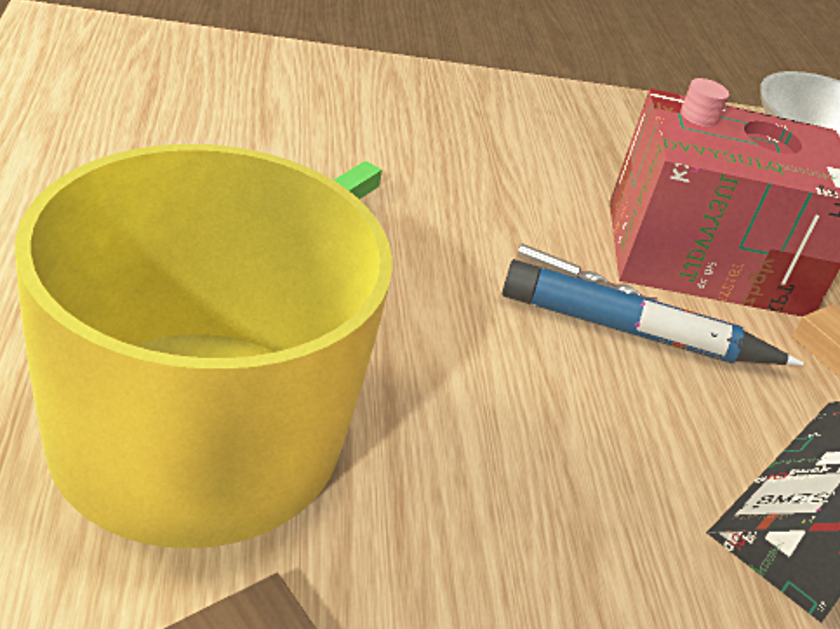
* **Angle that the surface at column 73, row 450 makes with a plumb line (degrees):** 4
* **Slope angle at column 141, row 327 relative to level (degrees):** 85
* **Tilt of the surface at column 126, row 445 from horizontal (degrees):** 87
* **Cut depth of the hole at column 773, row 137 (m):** 0.007
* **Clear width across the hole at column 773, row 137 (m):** 0.030
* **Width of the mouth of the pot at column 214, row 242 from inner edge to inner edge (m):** 0.103
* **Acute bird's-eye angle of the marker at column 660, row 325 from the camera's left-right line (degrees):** 14
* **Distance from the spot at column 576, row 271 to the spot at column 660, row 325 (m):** 0.053
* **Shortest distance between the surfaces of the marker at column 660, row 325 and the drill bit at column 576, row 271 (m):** 0.010
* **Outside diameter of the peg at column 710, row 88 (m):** 0.019
